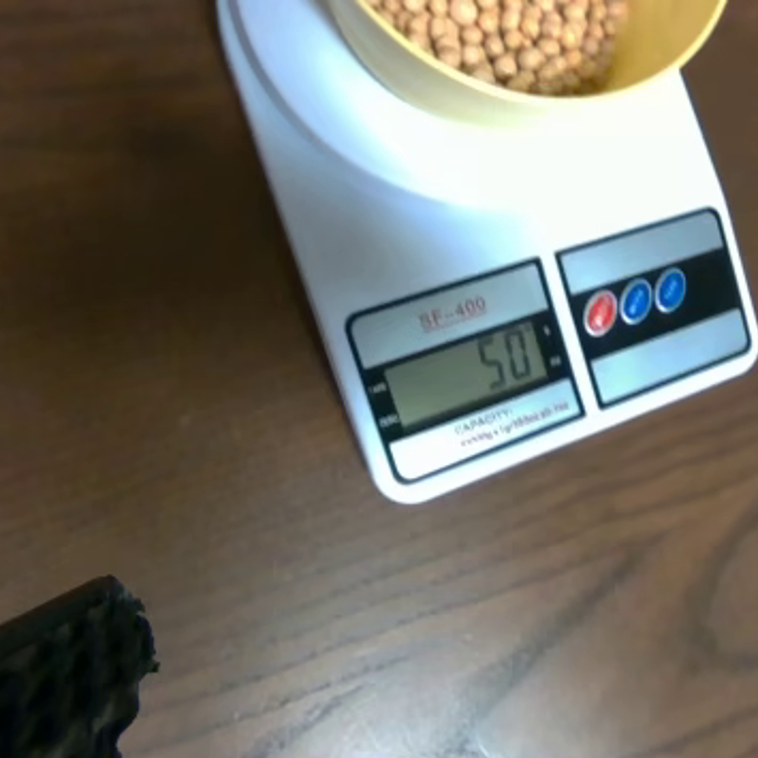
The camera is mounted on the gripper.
Along the tool's up/down axis, how far is the scale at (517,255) from the gripper's pointing line? A rough figure will do.
Estimate: 1 centimetre up.
how far up or down should you move the gripper, in its own frame, to line up on the yellow bowl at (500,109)? A rough figure will do.
Jog 6 centimetres up.
Determine the left-right offset of the scale from the fingertips. A rough figure will do.
1 centimetre to the right to line up with the scale.
